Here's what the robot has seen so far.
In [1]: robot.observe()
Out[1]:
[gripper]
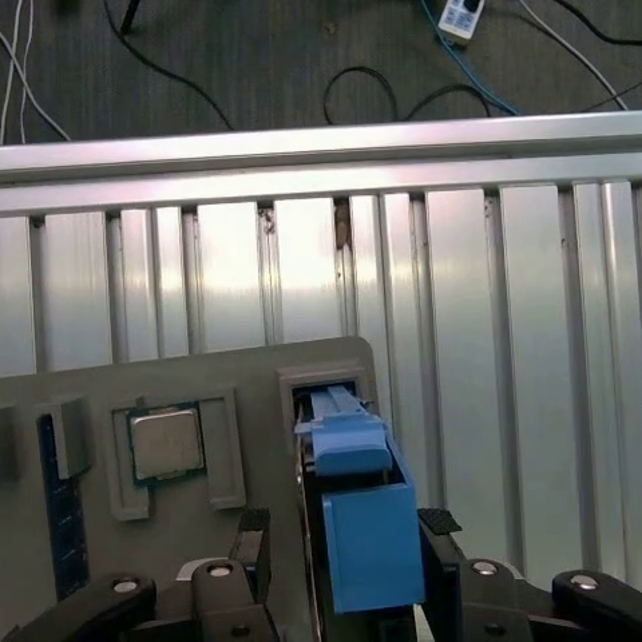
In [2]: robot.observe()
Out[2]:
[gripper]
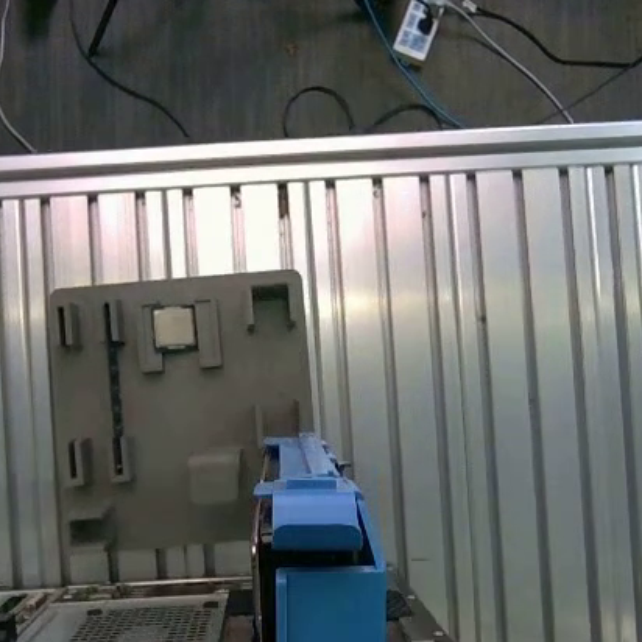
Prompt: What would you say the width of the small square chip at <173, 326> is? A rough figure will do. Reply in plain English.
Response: I'd estimate 3 centimetres.

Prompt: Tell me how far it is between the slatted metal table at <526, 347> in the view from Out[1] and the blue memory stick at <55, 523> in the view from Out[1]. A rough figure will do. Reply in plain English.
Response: Roughly 25 centimetres in a straight line.

